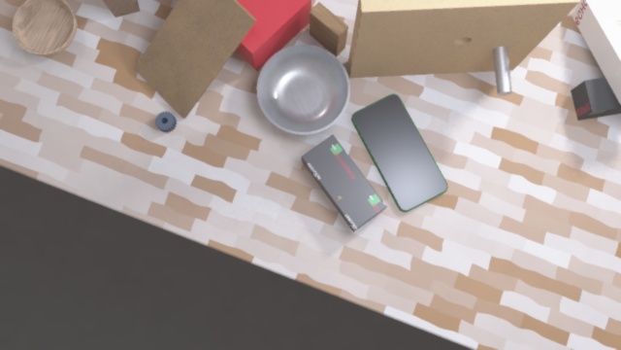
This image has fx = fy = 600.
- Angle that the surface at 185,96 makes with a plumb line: 59 degrees
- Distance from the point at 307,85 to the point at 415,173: 18 centimetres
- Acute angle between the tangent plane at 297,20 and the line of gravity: 0 degrees
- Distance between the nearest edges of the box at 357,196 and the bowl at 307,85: 1 centimetre
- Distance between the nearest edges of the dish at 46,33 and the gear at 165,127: 15 centimetres
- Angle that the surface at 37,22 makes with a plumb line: 90 degrees
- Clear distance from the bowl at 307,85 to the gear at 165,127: 11 centimetres
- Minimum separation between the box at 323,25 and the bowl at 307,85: 1 centimetre
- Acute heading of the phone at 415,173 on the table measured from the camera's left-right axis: 63 degrees
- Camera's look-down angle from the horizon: 80 degrees
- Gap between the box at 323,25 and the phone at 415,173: 8 centimetres
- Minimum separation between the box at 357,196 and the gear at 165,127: 17 centimetres
